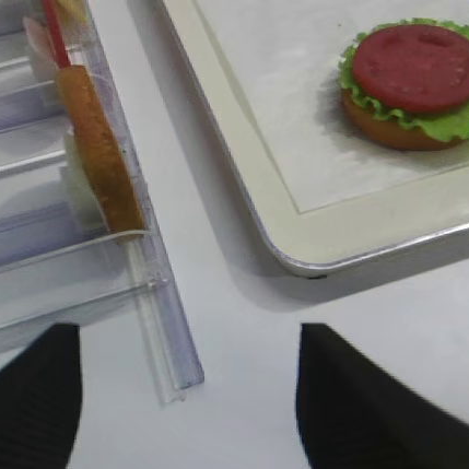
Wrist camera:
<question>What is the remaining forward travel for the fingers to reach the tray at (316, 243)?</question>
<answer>19 cm</answer>
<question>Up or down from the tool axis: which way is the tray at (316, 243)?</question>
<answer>down</answer>
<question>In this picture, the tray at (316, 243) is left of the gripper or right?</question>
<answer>right</answer>
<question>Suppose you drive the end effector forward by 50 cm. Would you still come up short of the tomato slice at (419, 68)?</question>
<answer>no</answer>
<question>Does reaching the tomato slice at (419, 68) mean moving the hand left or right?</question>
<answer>right</answer>
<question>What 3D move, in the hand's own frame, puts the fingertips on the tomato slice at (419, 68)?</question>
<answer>right 15 cm; up 4 cm; forward 26 cm</answer>
